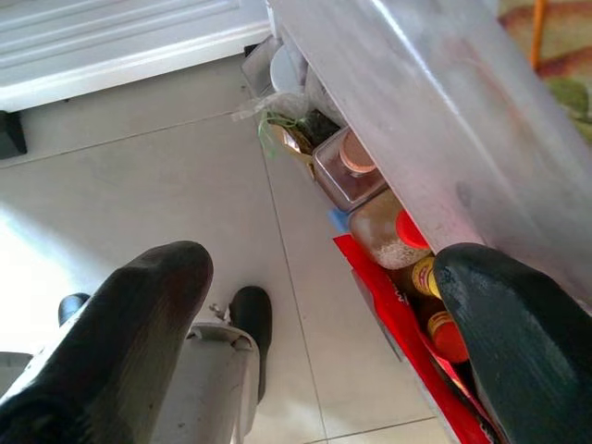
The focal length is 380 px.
Prompt: Tell me: the spot at column 404, row 31 or the tiled floor at column 166, row 176, which is nearer the camera?
Response: It's the spot at column 404, row 31.

Prompt: need distance the tiled floor at column 166, row 176 to the spot at column 76, row 331
Response: Roughly 64.2 centimeters.

Prompt: Work out how much farther the spot at column 320, row 306 lies from the camera than the spot at column 536, row 221 does.
Response: I'd say 55.5 centimeters.

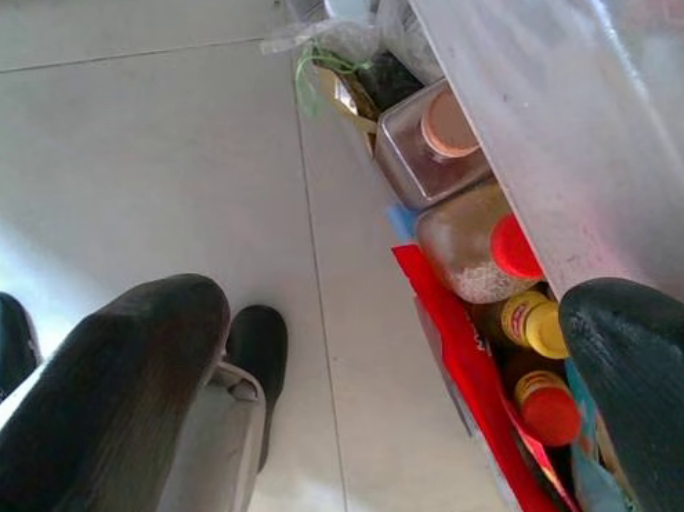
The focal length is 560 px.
Prompt: need distance the spot at column 184, row 211 to the spot at column 126, row 95
Response: Roughly 15.1 centimeters.

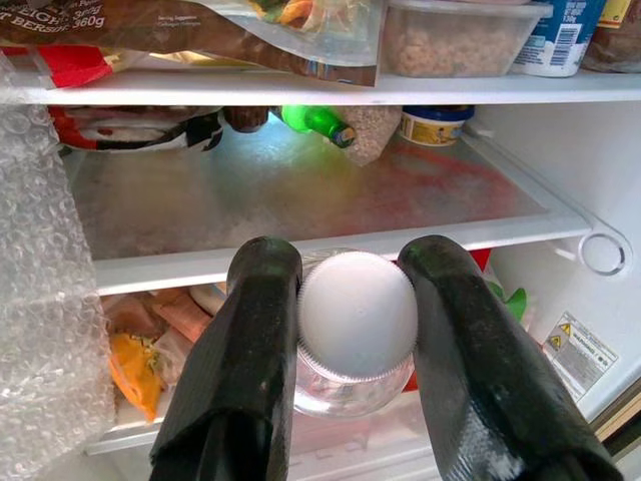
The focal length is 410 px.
Prompt: need distance the spot at column 403, row 190 to the spot at column 486, row 168
Response: Roughly 14.0 centimeters.

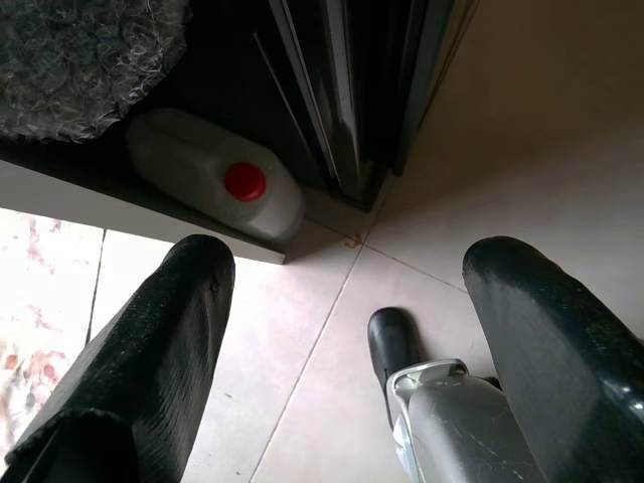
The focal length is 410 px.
Prompt: need distance the spot at column 406, row 46 to the red cap at column 247, row 181
Response: Roughly 22.1 centimeters.

